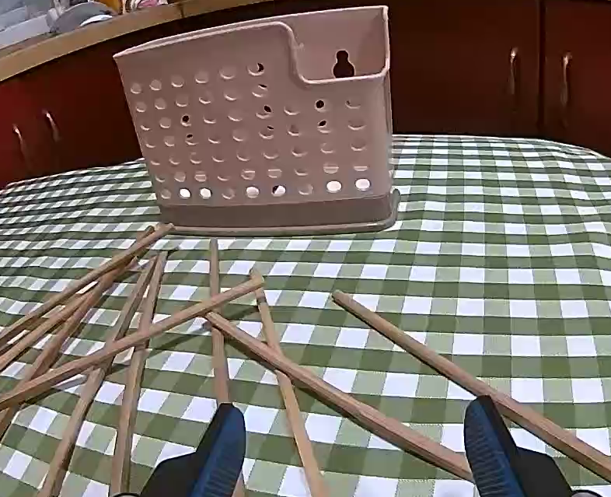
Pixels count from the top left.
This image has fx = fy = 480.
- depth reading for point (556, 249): 11 inches
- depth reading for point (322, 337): 9 inches
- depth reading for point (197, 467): 3 inches
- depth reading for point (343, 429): 7 inches
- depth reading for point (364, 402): 8 inches
